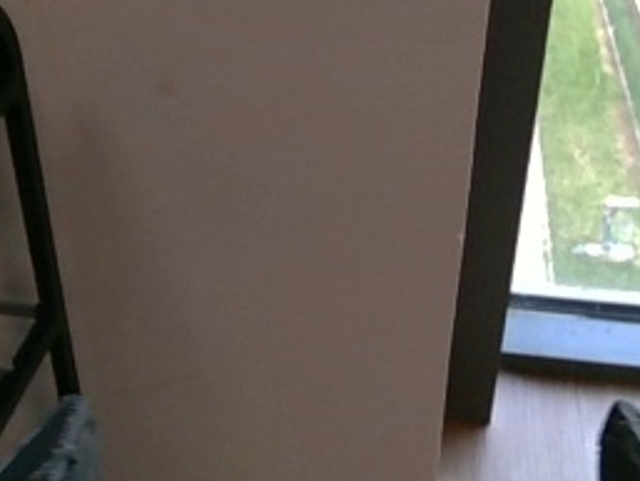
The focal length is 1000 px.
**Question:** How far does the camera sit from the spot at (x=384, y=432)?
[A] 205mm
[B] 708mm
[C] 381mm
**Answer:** B

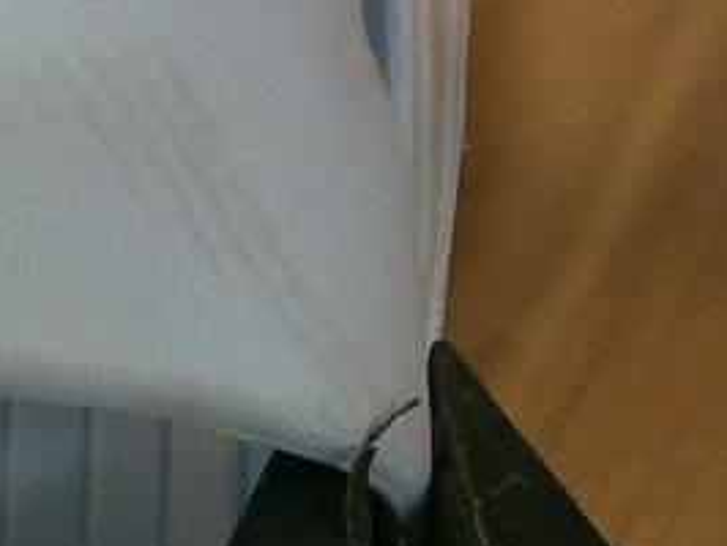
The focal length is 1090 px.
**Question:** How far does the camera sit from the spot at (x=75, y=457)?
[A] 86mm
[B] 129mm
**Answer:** B

